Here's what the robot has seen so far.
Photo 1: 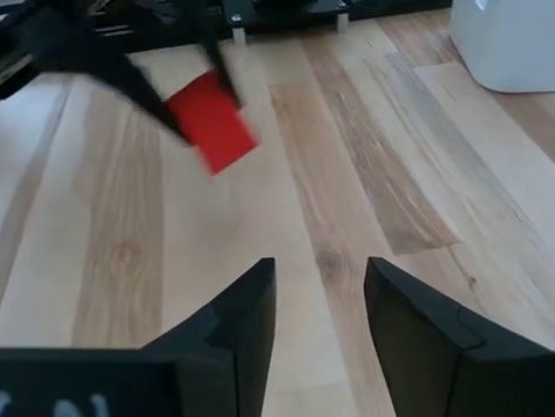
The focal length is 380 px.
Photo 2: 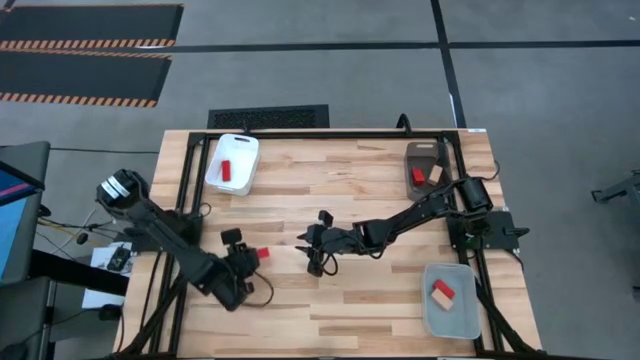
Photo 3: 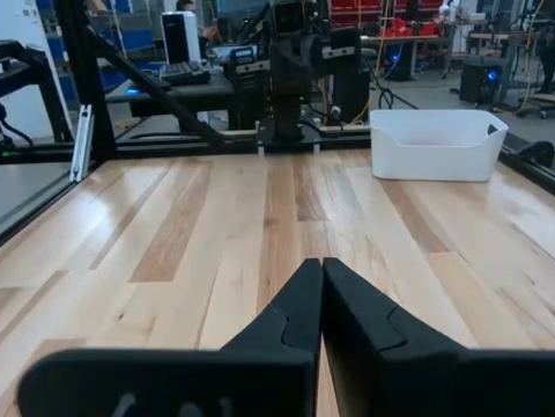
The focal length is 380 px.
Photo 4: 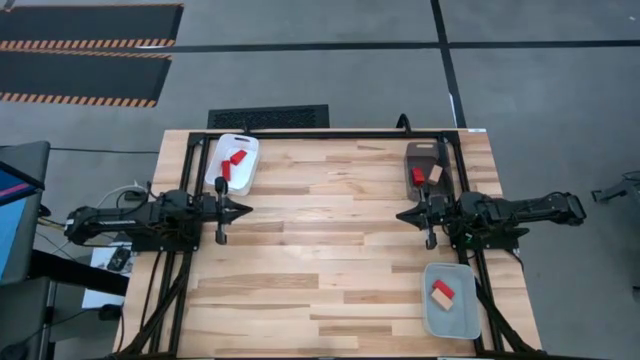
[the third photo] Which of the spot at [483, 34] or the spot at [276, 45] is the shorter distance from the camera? the spot at [276, 45]
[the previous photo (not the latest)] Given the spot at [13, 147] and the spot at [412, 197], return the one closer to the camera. the spot at [412, 197]
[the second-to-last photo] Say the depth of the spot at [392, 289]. 35.3 centimetres
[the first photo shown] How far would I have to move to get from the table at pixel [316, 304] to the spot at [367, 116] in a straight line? 16.8 centimetres
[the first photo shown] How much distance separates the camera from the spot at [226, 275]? 21.4 centimetres
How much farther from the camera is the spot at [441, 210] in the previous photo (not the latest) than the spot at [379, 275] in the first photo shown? 40.0 centimetres
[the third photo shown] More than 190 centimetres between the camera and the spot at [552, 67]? yes
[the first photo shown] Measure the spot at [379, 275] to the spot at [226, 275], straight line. 13.7 centimetres
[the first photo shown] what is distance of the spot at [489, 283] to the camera 19.8 centimetres
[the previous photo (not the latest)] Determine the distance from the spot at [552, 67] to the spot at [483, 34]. 71.8 centimetres
